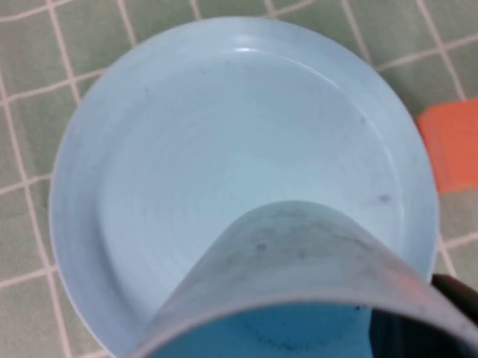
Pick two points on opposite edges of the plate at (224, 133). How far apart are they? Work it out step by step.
Actual size ≈ 19.9 cm
Edges: (50, 217), (413, 123)
Apparent size = √((413 − 50)² + (217 − 123)²) = 375 px
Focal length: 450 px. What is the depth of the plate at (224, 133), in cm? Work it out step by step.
Distance from the camera = focal length × actual size / apparent size = 450 × 19.9 / 375 = 23.9 cm
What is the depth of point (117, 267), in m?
0.244
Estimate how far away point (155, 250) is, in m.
0.246
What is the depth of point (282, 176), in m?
0.249
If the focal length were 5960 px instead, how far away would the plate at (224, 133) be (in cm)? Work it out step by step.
Distance from the camera = focal length × actual size / apparent size = 5960 × 19.9 / 375 = 316.3 cm
